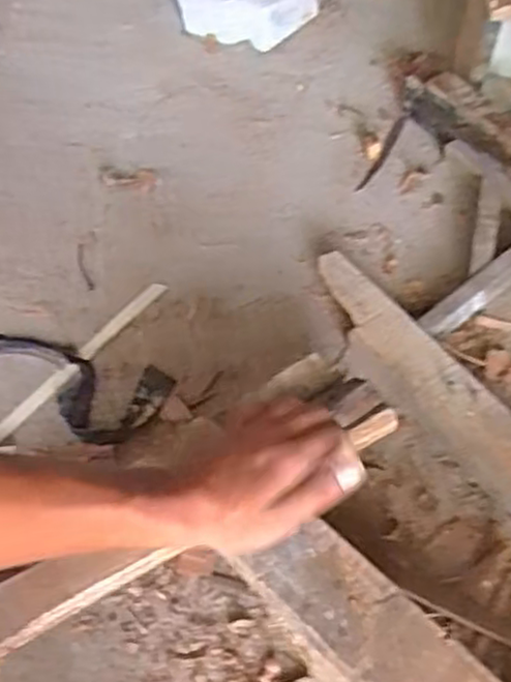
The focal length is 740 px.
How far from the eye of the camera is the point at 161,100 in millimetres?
998

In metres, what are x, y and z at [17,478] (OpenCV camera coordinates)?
(-0.128, 0.074, 0.390)

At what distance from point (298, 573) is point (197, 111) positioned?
26.84 inches

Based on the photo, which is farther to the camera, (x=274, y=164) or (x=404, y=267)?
(x=274, y=164)

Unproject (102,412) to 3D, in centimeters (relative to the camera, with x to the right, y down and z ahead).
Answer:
(-15.4, 7.3, 73.8)

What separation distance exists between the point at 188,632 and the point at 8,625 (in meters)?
0.156

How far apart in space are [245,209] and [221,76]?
25.5 cm

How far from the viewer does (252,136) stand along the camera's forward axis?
3.124ft

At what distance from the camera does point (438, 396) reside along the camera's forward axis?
2.257 feet

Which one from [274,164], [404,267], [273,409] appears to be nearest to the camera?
[273,409]

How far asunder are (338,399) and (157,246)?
13.26 inches

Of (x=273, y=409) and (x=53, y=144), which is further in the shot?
(x=53, y=144)

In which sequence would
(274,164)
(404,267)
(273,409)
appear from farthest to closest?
(274,164), (404,267), (273,409)

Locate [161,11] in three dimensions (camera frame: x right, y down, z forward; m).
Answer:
(-0.139, -0.484, 1.094)

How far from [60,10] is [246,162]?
0.430 meters

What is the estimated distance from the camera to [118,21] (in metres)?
1.086

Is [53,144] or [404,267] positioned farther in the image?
[53,144]

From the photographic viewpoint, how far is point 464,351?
0.762 metres

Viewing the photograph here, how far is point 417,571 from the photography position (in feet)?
2.071

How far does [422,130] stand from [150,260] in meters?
0.377

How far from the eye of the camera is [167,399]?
0.743 m

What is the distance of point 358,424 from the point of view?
605 millimetres

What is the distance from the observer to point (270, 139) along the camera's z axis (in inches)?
37.27
